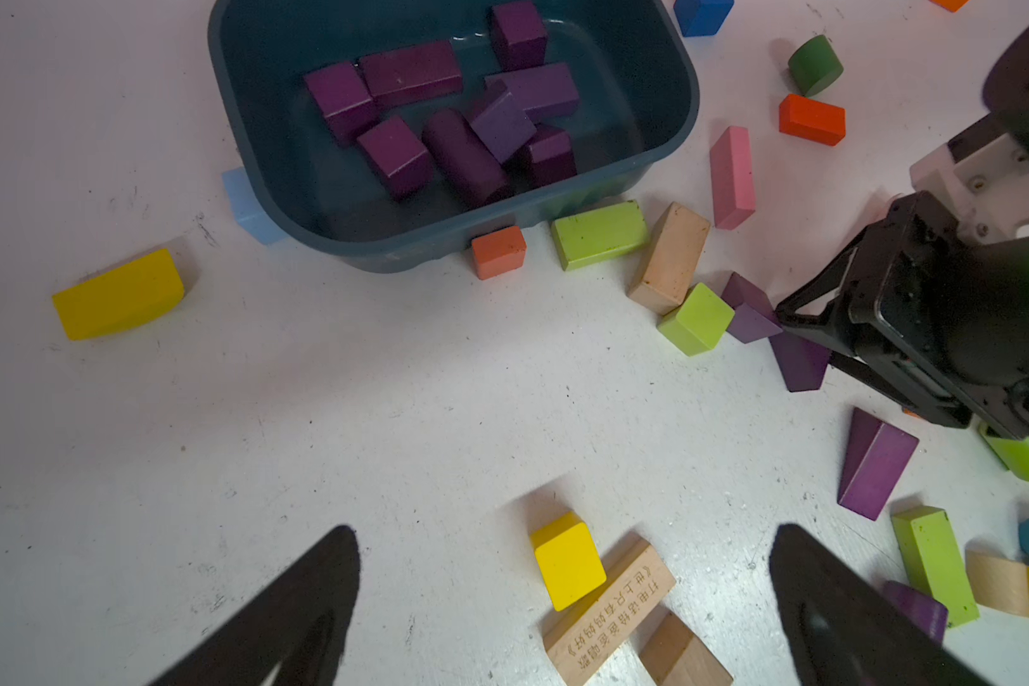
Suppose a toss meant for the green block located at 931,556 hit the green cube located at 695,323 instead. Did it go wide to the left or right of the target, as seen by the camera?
left

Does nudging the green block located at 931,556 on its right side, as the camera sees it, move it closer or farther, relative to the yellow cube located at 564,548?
closer

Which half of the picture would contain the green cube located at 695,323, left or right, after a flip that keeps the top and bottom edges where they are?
left

